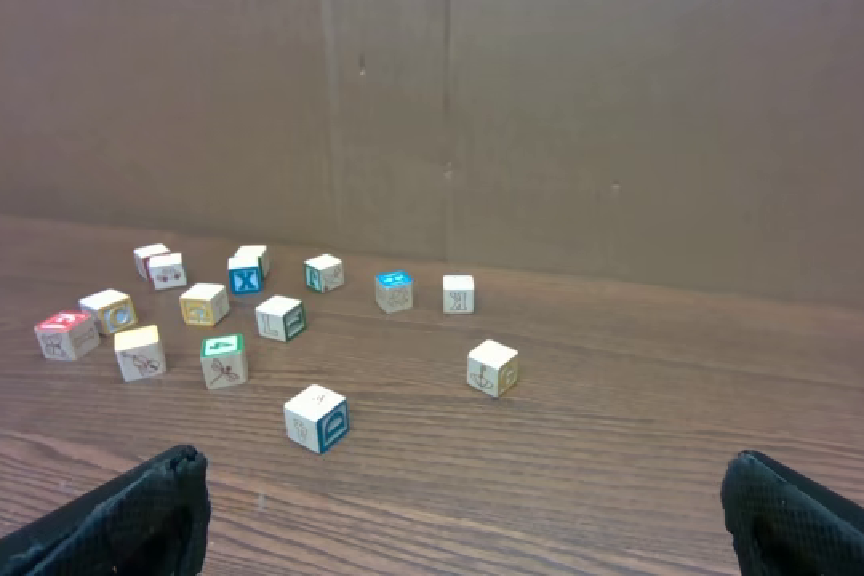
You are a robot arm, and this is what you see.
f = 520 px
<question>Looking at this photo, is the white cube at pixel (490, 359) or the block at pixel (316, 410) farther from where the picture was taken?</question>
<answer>white cube</answer>
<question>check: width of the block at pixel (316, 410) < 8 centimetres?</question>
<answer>yes</answer>
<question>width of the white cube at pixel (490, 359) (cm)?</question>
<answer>3.9</answer>
